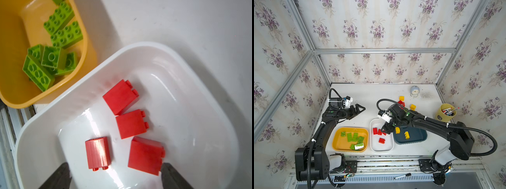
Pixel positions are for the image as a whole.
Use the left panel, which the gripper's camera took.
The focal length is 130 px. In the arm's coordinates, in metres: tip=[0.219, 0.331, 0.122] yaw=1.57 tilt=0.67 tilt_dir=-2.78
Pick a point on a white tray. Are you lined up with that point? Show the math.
White tray: pixel (147, 45)
Spot straight below the gripper: (129, 144)
Offset right in the image ≈ 0.029 m
Offset up in the image ≈ 0.110 m
Image right, in the arm's axes = (cos(yaw), sin(yaw)) = (cos(1.57), sin(1.57)) = (0.001, 1.000)
Image up, in the arm's axes = (-sin(yaw), cos(yaw)) = (-1.000, 0.001)
Move = offset right × image right + offset up × image up = 0.029 × (0.001, 1.000) + 0.110 × (-1.000, 0.001) = (-0.110, 0.029) m
New position = tip + move = (0.219, 0.331) + (-0.110, 0.029) = (0.109, 0.360) m
Distance to move = √((-0.110)² + 0.029²) = 0.114 m
Lined up (within 0.02 m)? 0.114 ≥ 0.02, so no
